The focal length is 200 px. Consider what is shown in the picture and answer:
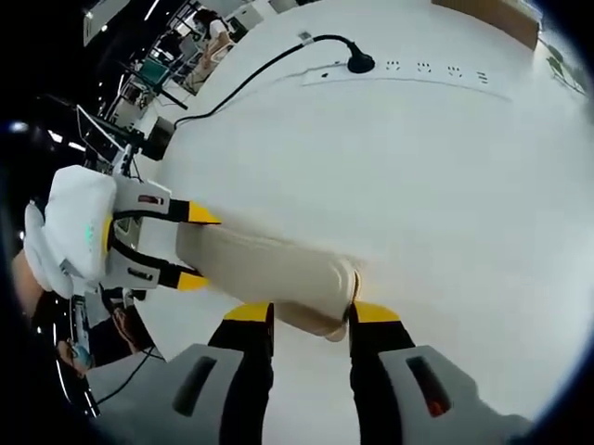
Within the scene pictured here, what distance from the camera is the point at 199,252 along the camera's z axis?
193 millimetres

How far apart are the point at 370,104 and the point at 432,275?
7.21 inches

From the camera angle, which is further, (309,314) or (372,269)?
(372,269)

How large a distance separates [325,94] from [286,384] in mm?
345

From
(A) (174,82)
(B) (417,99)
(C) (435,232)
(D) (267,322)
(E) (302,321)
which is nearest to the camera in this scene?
(D) (267,322)

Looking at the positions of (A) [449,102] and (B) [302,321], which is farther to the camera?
(A) [449,102]

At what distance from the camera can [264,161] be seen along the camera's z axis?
0.230 metres

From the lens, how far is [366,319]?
0.087 m

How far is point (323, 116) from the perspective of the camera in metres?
0.208

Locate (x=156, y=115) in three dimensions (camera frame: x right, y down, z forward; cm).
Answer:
(-147.7, -99.3, 129.6)

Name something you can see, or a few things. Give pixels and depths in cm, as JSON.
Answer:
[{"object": "black plug", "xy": [357, 63], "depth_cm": 19.0}, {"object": "white power strip", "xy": [408, 72], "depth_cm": 17.1}]

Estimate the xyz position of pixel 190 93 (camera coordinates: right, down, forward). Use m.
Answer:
(-1.227, -1.302, 1.487)

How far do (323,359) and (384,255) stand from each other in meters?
0.110

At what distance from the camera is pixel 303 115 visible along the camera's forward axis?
22.2 centimetres

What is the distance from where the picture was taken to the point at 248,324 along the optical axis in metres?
0.082

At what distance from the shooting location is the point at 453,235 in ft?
0.409

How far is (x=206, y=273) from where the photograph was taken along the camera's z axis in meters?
0.182

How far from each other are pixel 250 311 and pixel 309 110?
0.741 feet
